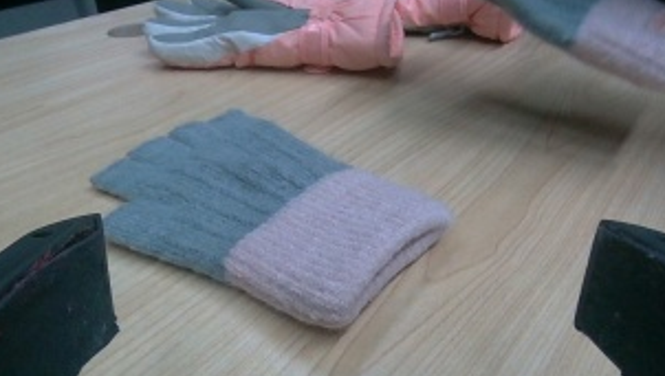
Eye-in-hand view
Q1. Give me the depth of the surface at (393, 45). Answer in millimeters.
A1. 338 mm

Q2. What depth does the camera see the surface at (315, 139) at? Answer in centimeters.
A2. 27.4 cm

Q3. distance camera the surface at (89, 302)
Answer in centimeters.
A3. 8.1 cm

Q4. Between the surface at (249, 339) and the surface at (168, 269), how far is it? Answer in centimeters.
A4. 5.0 cm

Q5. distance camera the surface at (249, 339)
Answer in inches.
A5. 6.2 in

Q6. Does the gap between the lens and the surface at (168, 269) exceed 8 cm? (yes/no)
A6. Yes

